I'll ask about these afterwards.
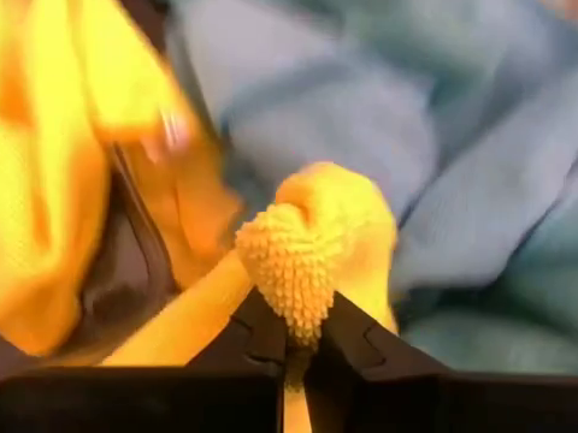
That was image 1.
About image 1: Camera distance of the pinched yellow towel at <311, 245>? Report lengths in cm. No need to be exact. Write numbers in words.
Eight centimetres
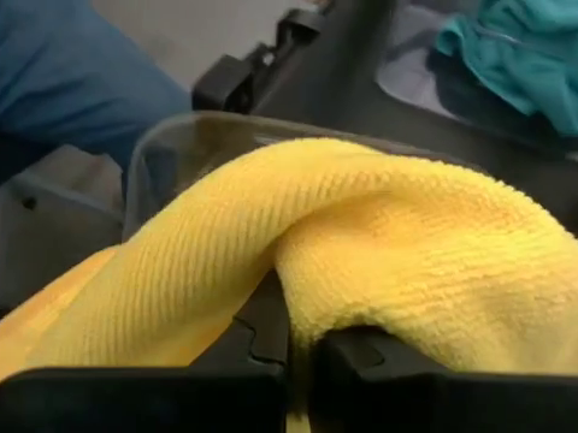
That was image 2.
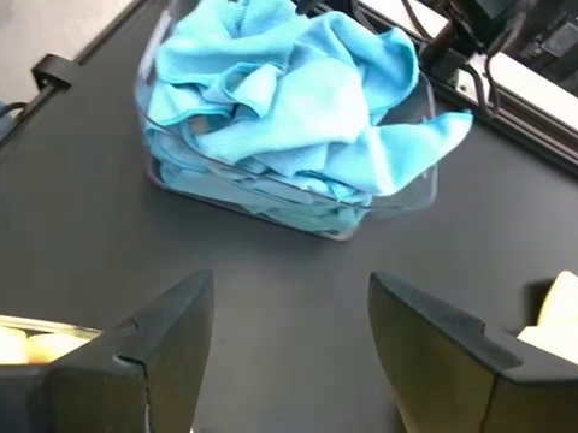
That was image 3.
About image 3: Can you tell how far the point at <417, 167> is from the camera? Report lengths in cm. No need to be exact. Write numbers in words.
Thirty-five centimetres
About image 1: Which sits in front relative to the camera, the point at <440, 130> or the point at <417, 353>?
The point at <417, 353>
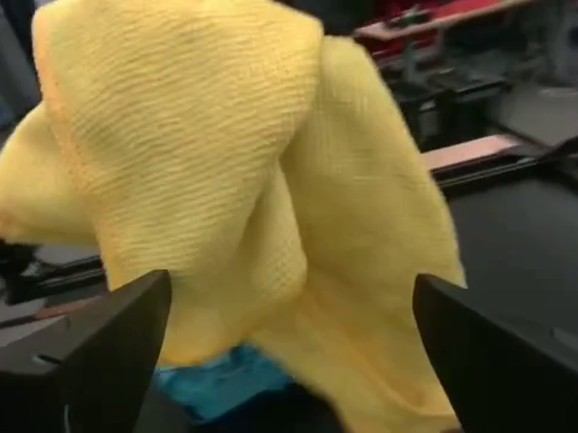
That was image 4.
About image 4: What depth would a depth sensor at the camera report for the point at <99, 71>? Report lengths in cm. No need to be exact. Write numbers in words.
Eleven centimetres
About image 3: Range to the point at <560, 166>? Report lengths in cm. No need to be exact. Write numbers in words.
Sixty centimetres
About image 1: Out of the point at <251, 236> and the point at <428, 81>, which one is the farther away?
The point at <428, 81>
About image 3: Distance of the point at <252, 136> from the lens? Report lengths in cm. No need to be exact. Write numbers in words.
Twenty-eight centimetres
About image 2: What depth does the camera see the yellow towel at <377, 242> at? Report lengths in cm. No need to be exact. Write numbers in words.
Nine centimetres
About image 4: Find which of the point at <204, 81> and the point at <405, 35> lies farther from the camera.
The point at <405, 35>
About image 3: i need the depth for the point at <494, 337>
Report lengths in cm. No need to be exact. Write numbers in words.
Seven centimetres
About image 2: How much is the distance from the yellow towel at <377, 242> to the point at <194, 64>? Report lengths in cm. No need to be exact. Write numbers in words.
One hundred fifty-five centimetres
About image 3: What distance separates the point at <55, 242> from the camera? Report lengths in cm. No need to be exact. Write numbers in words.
Thirty-one centimetres
